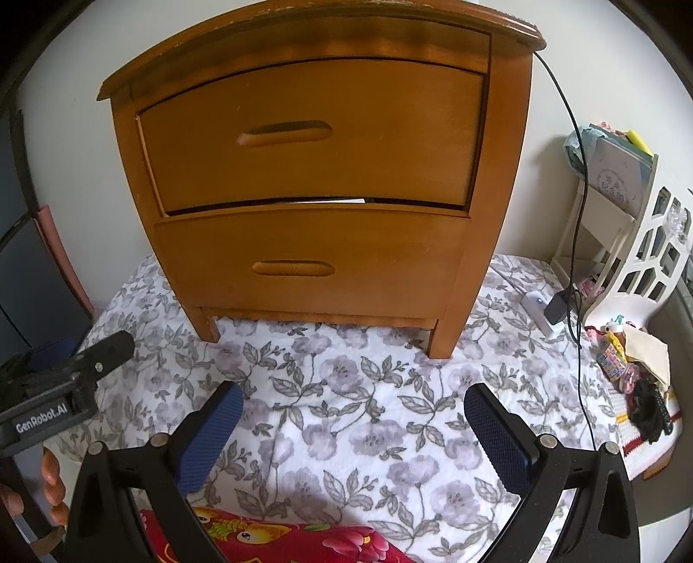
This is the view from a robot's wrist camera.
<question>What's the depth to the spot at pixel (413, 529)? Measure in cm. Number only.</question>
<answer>23.6</answer>
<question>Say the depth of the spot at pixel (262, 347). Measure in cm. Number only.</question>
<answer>43.8</answer>
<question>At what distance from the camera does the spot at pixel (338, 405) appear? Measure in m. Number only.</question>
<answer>0.368</answer>
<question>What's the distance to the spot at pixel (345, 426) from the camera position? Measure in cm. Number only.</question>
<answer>34.5</answer>
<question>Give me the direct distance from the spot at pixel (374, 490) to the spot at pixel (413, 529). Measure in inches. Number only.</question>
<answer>3.0</answer>
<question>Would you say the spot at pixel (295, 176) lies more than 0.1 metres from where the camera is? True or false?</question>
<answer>True.</answer>
